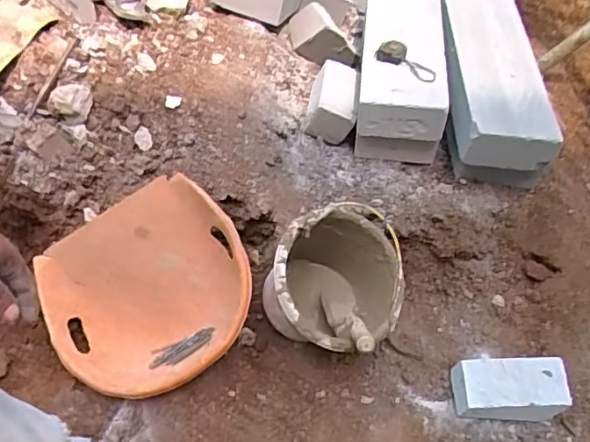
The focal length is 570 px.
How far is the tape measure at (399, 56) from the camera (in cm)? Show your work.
Endpoints: (377, 48), (436, 76)
True size: about 15.7 cm
Size in pixels = sqrt((436 - 377)^2 + (76 - 48)^2) = 65 px
Depth = focal length * true size / size in pixels = 570 * 15.7 / 65 = 137.7 cm
